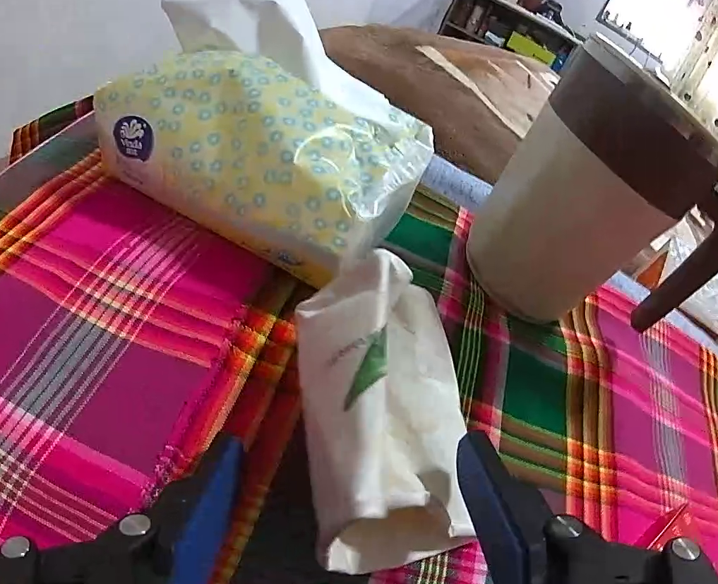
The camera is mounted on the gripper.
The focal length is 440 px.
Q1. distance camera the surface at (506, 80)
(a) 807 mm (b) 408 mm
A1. a

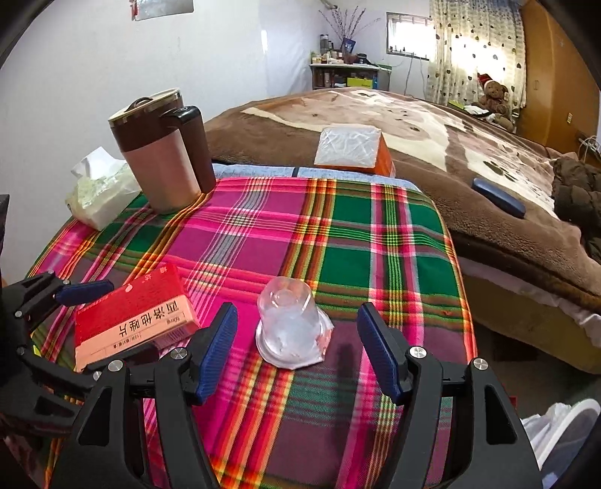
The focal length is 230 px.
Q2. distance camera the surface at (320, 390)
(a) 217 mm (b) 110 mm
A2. b

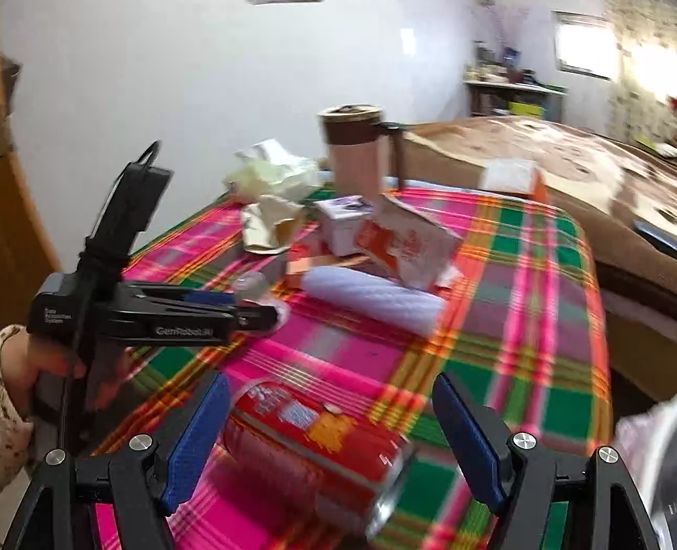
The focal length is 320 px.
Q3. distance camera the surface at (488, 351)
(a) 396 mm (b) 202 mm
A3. b

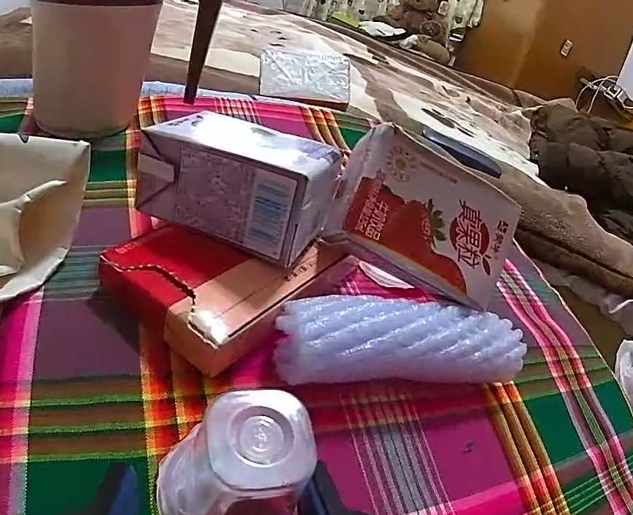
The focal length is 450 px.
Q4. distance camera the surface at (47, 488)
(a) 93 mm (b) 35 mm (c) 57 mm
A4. a

